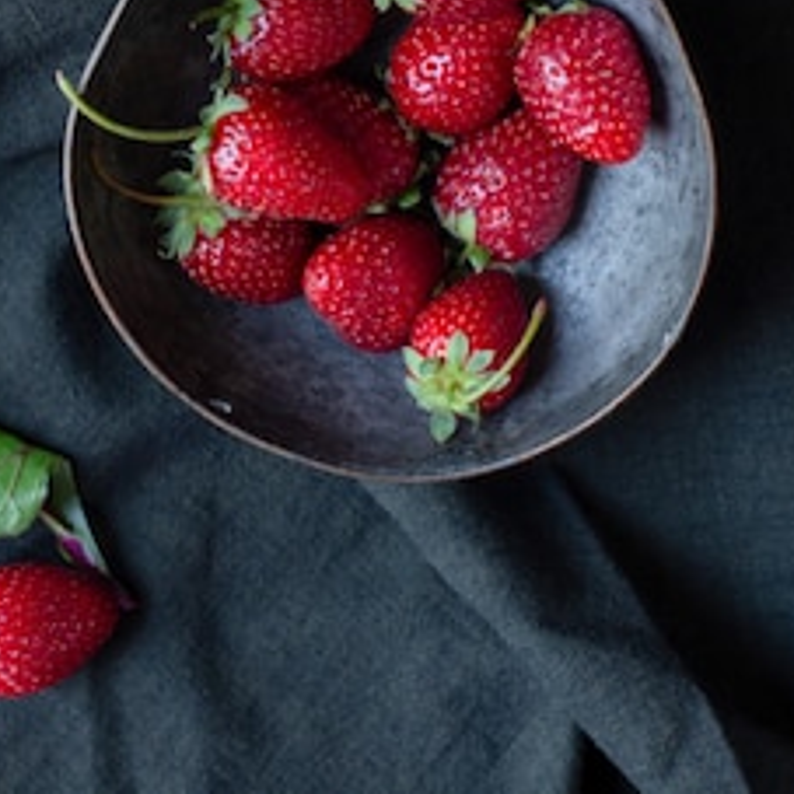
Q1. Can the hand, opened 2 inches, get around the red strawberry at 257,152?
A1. Yes.

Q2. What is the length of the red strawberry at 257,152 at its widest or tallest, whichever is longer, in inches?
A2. Approximately 3.0 inches.

